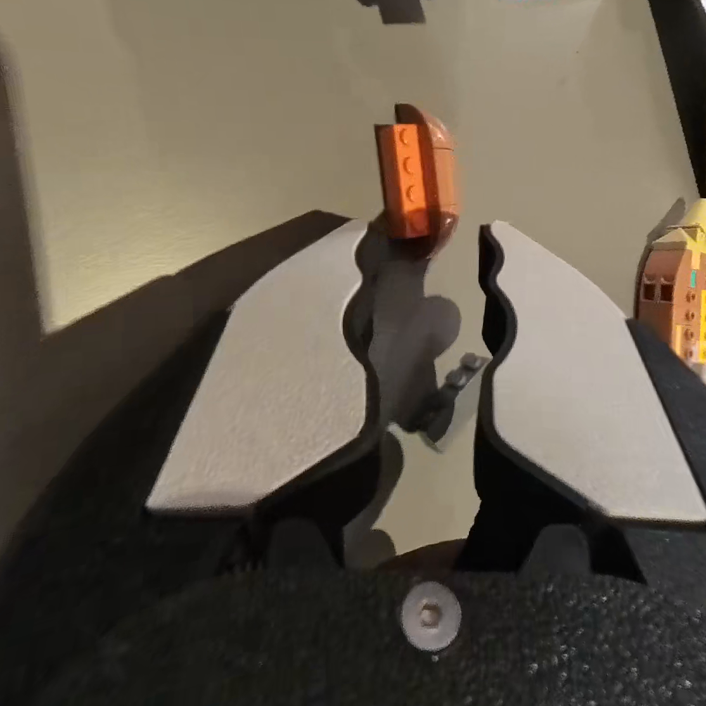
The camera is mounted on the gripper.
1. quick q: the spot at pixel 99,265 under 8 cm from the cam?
no
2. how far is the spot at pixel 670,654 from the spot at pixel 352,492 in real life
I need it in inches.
1.7
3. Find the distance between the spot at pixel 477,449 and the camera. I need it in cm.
8.2
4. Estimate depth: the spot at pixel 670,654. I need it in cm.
5.0
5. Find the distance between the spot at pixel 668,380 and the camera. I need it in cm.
7.8
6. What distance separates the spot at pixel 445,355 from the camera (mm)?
165
